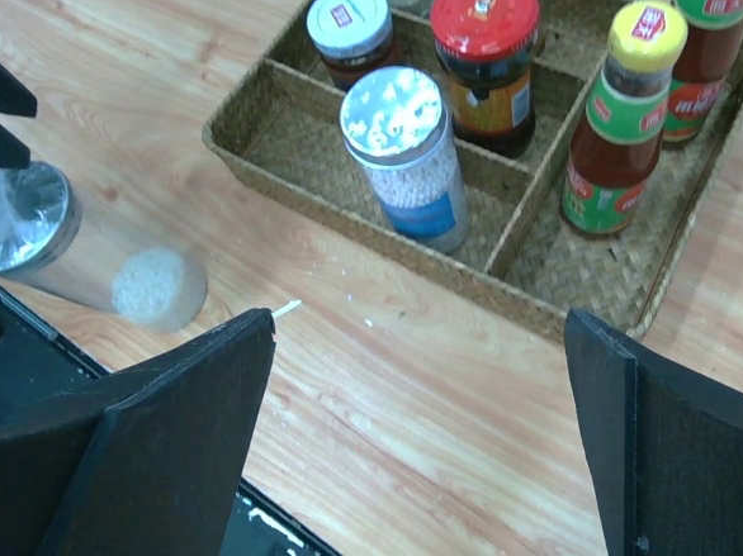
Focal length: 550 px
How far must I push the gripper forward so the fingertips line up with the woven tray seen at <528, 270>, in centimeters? 16.8 centimeters
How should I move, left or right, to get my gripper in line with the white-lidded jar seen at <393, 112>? left
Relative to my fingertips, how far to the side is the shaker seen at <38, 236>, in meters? left by 0.210 meters
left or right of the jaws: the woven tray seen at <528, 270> right
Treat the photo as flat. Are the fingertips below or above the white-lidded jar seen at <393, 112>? below
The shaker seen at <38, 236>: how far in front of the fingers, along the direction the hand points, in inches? 4.4 inches
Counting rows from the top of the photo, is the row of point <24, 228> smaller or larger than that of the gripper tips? smaller
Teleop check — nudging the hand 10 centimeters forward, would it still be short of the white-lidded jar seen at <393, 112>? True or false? true
